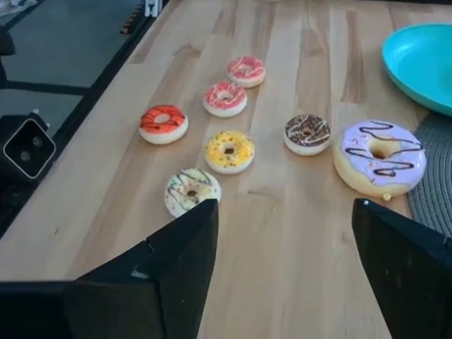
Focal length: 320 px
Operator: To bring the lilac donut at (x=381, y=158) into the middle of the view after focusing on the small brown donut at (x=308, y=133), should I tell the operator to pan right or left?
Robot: Right.
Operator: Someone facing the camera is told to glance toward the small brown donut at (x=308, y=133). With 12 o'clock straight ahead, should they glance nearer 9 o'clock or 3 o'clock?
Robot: 9 o'clock.
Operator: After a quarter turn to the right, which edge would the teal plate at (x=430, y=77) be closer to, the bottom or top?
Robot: Bottom.
